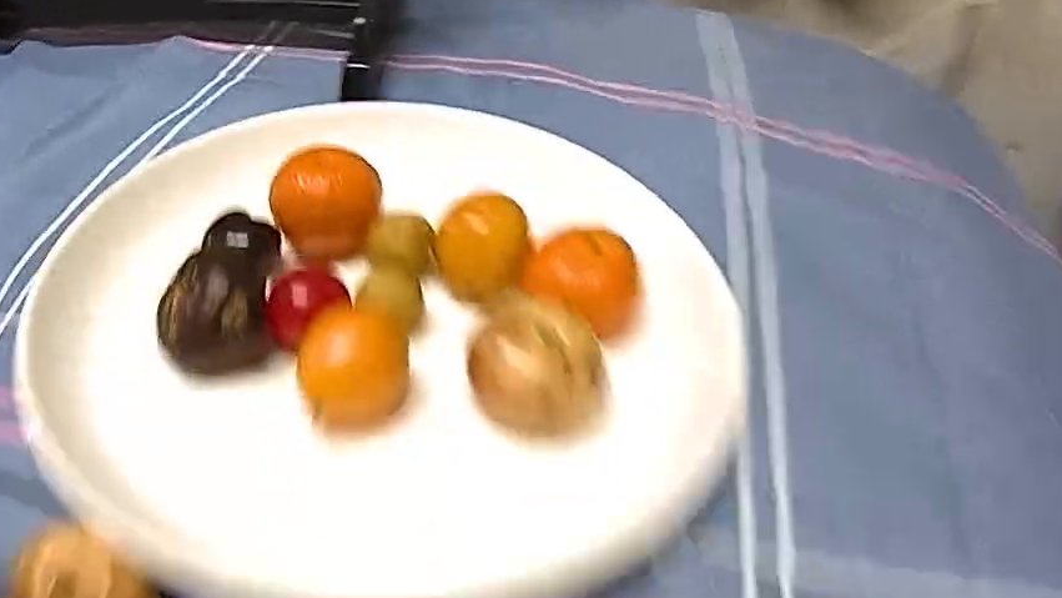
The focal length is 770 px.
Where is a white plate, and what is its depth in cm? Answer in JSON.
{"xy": [429, 523], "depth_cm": 23.2}
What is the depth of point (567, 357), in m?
0.238
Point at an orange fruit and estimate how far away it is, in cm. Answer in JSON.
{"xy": [326, 196], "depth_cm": 28.7}
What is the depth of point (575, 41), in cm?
45.8
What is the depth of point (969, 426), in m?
0.254
